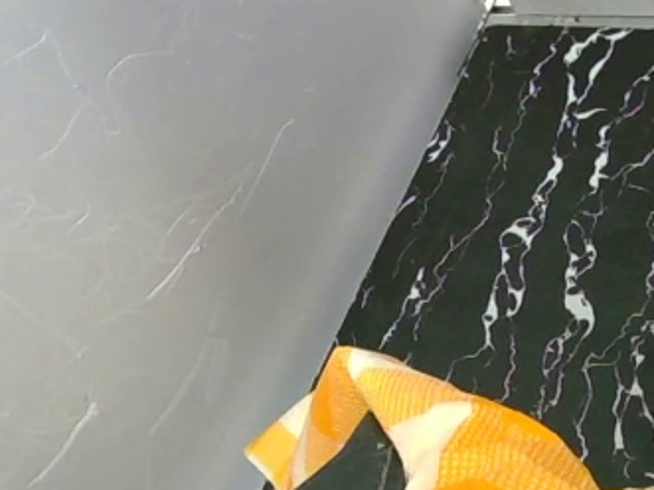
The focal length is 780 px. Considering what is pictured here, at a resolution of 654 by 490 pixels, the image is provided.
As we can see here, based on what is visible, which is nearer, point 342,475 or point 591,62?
point 342,475

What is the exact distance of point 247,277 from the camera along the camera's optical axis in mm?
561

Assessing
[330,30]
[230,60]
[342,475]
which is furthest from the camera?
[330,30]

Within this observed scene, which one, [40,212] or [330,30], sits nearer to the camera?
[40,212]

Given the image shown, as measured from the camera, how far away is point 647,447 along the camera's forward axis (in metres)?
0.422

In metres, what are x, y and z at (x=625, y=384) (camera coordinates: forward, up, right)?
(0.449, -0.084, 0.181)

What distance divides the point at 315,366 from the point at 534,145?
236mm

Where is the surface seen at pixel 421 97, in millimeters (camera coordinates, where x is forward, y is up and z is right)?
(655, 122, 80)

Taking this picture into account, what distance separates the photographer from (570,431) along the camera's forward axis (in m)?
0.453

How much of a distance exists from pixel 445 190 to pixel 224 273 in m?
0.183

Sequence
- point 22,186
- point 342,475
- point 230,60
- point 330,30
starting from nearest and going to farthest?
point 342,475 < point 22,186 < point 230,60 < point 330,30

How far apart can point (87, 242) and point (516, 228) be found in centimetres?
28.4

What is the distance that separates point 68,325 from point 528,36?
1.372 feet

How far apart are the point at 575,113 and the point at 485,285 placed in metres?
0.150

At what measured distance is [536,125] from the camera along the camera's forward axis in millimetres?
586

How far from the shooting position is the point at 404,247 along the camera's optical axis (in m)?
0.597

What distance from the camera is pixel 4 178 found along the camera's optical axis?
1.409 ft

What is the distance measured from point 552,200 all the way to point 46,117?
1.074 ft

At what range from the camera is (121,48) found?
1.524ft

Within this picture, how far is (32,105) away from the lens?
1.424 ft

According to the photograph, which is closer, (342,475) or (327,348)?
(342,475)

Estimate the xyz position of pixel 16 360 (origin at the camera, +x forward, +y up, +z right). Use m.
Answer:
(0.449, -0.065, -0.171)

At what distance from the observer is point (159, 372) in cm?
51.9
